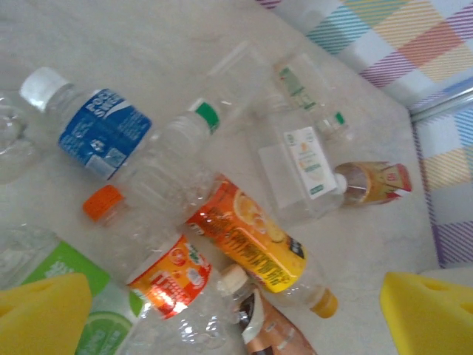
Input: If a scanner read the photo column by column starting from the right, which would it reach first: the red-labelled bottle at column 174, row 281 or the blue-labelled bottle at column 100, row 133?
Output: the red-labelled bottle
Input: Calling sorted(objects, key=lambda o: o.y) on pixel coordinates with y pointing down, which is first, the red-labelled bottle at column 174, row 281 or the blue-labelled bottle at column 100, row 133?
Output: the blue-labelled bottle
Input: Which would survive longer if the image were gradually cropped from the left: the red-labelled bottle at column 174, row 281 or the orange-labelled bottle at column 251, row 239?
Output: the orange-labelled bottle
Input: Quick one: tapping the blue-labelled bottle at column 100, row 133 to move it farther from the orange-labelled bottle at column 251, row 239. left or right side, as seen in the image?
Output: right
